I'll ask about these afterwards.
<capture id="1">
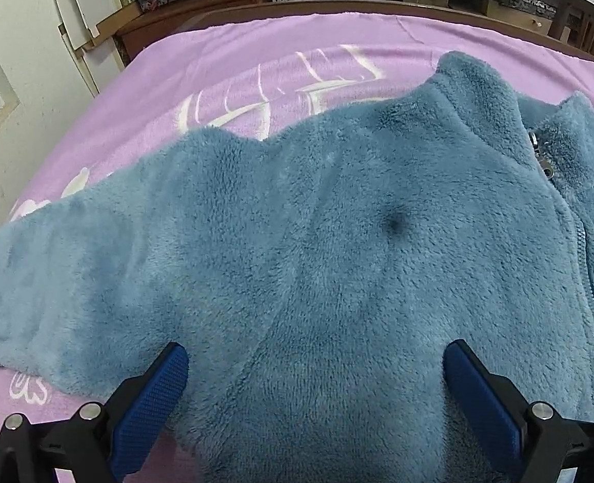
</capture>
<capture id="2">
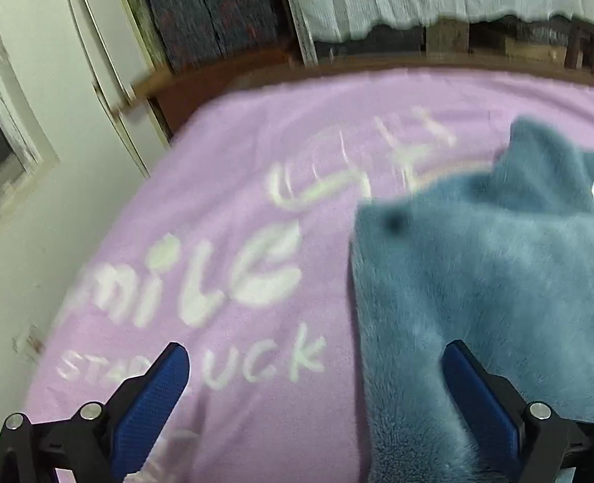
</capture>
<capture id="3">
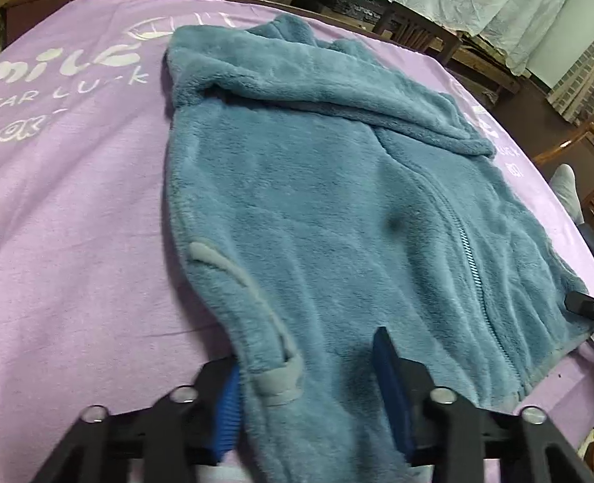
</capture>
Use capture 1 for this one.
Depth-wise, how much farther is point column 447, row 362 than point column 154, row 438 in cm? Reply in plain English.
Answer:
About 2.0 centimetres further away.
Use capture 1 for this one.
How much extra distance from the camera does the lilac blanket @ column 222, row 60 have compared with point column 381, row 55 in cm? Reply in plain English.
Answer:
The gap is 3.9 centimetres.
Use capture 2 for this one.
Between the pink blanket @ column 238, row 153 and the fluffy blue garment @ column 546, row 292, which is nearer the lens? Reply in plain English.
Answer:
The closer one is the fluffy blue garment.
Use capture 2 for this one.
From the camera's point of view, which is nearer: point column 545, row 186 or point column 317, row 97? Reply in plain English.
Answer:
Point column 545, row 186, by the look of it.
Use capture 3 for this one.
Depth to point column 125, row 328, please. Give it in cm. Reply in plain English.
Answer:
Close to 11.1 centimetres.
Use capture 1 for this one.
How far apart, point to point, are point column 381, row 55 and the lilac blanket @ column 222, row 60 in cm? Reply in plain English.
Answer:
15.9 centimetres or so.
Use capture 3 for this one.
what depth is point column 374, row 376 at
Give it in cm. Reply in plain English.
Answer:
Around 11.9 centimetres.
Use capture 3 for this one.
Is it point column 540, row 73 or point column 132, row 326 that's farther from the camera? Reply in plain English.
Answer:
Probably point column 540, row 73.
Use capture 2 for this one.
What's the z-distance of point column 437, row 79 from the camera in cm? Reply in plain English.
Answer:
Maybe 35.5 centimetres.
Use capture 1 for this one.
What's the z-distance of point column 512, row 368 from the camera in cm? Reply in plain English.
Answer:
9.1 centimetres.
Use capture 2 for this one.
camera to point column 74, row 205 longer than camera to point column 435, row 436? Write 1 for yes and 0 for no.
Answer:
1
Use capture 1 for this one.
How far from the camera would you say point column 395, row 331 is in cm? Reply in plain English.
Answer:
Its depth is about 10.6 centimetres.
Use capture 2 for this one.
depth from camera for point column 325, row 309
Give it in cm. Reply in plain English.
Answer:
Somewhere near 16.2 centimetres.
